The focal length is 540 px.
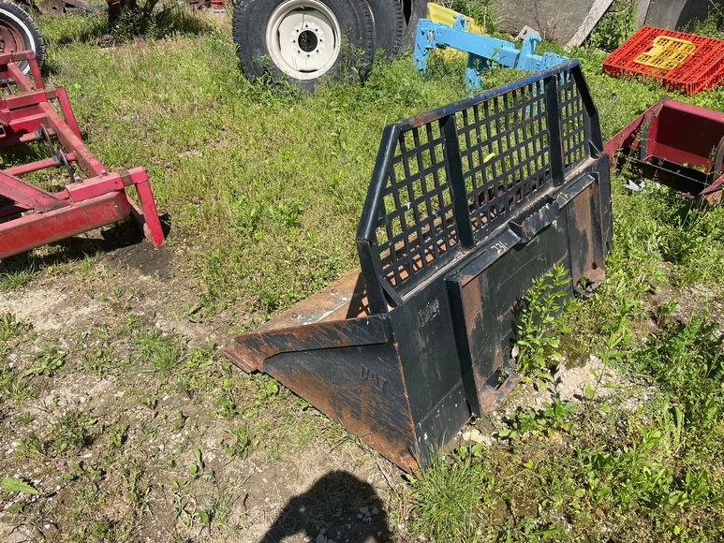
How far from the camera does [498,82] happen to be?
5983mm

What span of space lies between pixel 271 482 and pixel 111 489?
0.73m

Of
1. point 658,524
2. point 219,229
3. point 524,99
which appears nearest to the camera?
point 658,524

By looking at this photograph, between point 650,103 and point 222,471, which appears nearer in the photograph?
point 222,471

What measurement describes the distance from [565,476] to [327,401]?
1.15m

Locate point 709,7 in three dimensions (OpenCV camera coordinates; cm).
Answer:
(560, -425, 868)

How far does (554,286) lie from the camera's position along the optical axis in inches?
102

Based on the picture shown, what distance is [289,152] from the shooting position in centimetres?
515

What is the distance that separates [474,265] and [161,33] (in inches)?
315

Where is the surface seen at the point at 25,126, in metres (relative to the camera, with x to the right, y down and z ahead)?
(-2.94, -1.26, 4.74)

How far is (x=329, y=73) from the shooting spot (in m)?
6.25

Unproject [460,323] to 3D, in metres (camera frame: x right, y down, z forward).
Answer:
(0.42, 0.22, 2.32)

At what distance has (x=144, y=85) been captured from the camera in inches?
256

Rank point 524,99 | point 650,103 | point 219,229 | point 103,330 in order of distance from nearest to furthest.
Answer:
point 524,99 < point 103,330 < point 219,229 < point 650,103

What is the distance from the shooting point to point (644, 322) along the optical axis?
11.0 feet

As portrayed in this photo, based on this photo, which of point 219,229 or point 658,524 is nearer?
point 658,524

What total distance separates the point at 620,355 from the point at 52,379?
3.12 m

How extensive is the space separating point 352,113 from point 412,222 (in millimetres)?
2362

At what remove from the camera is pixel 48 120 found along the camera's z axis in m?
4.77

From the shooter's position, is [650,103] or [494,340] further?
[650,103]

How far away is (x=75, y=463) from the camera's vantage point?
260 cm

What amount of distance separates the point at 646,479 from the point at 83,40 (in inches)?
362

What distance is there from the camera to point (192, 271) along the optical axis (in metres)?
3.87
